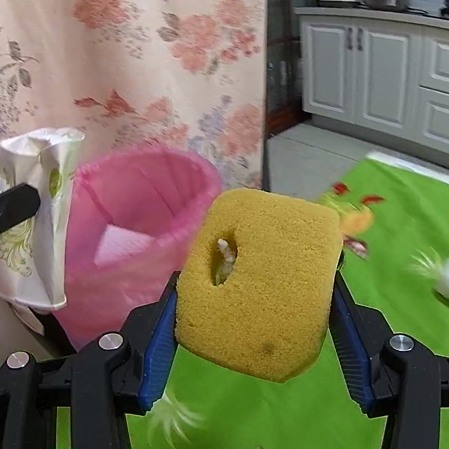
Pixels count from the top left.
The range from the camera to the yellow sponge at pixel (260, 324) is 9.6 centimeters.
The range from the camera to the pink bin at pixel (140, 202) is 44.2 centimeters.
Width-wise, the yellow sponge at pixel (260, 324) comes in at 5.1 centimeters.
